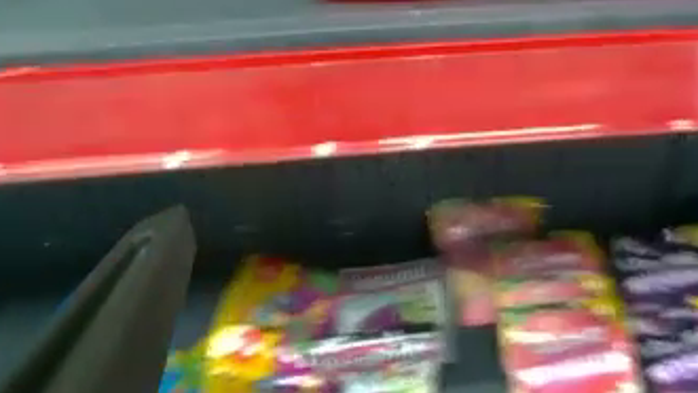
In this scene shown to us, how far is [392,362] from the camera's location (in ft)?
1.961

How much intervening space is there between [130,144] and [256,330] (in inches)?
15.88

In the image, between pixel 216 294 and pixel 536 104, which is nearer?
pixel 536 104

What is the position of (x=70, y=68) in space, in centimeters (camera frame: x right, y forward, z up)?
(-10.0, 26.9, 4.5)

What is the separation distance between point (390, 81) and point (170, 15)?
0.293ft

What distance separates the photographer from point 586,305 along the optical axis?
62.3 cm

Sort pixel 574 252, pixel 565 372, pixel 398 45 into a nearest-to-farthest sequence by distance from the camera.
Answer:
pixel 398 45
pixel 565 372
pixel 574 252

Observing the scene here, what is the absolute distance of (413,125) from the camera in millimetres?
270

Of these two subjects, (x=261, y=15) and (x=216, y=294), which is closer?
(x=261, y=15)

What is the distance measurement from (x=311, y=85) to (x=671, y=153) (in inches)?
21.54

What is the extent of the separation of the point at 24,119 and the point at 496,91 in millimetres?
175

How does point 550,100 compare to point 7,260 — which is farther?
point 7,260

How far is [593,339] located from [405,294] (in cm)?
18.5

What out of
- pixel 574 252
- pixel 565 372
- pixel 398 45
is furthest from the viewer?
pixel 574 252

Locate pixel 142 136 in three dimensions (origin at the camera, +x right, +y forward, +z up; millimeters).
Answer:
(-76, 273, 22)

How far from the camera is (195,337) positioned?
66.6 centimetres

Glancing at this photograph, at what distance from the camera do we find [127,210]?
701 mm

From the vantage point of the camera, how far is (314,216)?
2.360 ft

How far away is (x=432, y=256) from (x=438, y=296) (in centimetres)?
6.6

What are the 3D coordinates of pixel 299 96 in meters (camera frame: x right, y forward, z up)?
(-0.018, 0.269, 0.037)

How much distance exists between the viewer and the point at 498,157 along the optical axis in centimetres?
69.2

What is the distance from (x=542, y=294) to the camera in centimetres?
63.9

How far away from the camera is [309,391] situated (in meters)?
0.603
